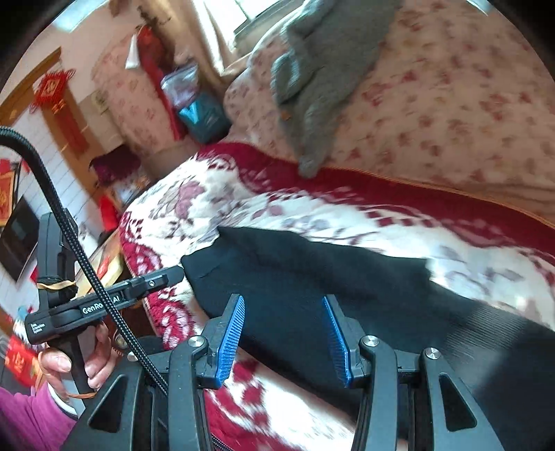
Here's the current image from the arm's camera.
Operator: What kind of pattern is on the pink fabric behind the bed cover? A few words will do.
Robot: a small floral print
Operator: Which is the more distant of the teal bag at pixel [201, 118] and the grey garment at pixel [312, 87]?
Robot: Of the pair the teal bag at pixel [201, 118] and the grey garment at pixel [312, 87], the one farther out is the teal bag.
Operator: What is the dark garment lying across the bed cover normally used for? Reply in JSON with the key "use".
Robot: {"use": "wearing on the legs and lower body"}
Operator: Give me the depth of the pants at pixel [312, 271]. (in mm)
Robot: The range from the camera to the pants at pixel [312, 271] is 228 millimeters.
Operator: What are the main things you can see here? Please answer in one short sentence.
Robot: Dark pants lie on a patterned red and white cover, with a grey garment behind them, black and blue gripper jaws in front, and a hand holding a black device at the left.
